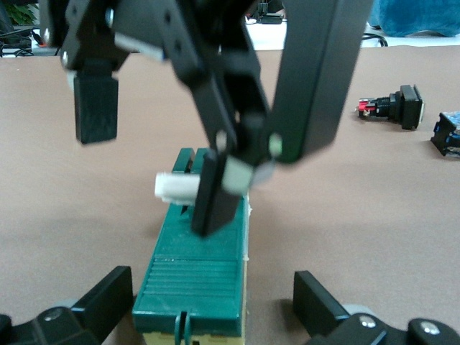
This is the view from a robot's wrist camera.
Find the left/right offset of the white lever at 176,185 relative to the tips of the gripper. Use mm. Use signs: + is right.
-17
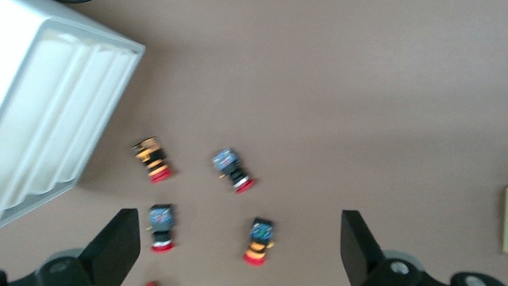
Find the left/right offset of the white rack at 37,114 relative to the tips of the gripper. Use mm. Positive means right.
-252
